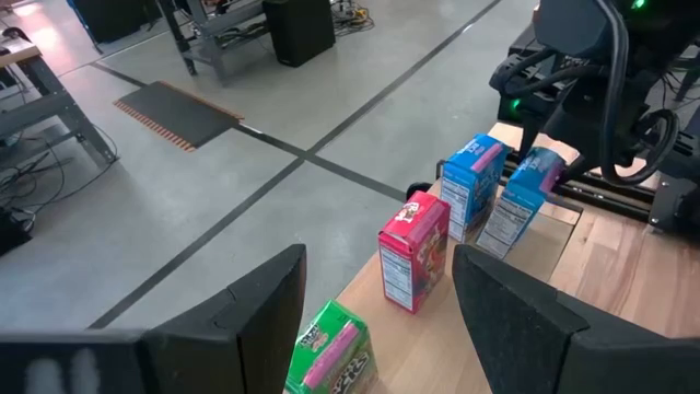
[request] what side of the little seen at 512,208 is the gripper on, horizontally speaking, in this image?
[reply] Left.
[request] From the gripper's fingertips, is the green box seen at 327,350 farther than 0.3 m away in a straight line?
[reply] No.
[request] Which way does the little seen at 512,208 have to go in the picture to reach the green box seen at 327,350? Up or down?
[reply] Down.
